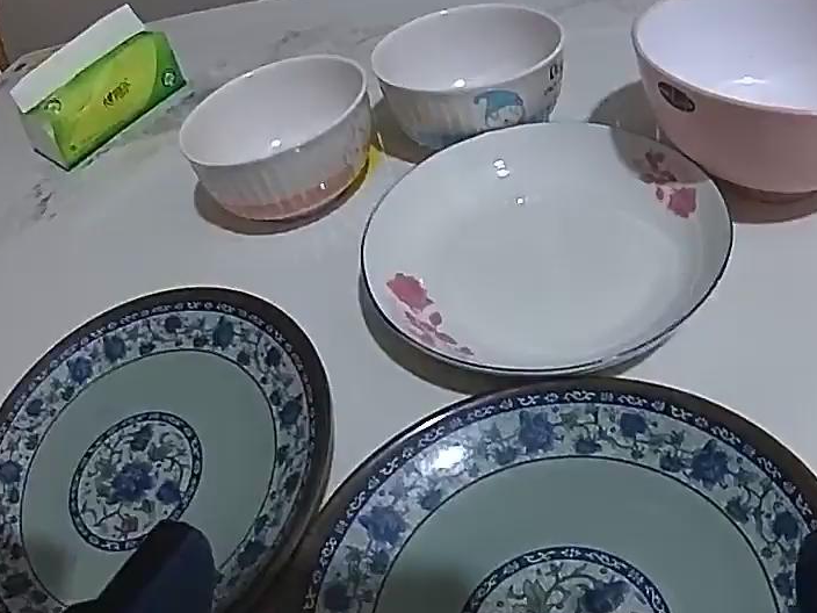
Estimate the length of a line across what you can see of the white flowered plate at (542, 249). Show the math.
Physical span ~ 17.2 cm
Opposite edges: (360, 267), (732, 233)
Apparent span = sqrt((732 - 360)**2 + (267 - 233)**2) = 374 px
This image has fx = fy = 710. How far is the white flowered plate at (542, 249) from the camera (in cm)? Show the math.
Distance from the camera = focal length * physical span / apparent span = 710 * 17.2 / 374 = 32.7 cm
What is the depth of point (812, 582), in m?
0.10
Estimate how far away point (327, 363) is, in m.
0.33
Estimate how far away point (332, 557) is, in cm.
23.8
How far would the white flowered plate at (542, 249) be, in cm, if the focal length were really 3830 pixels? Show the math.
Distance from the camera = focal length * physical span / apparent span = 3830 * 17.2 / 374 = 176.1 cm
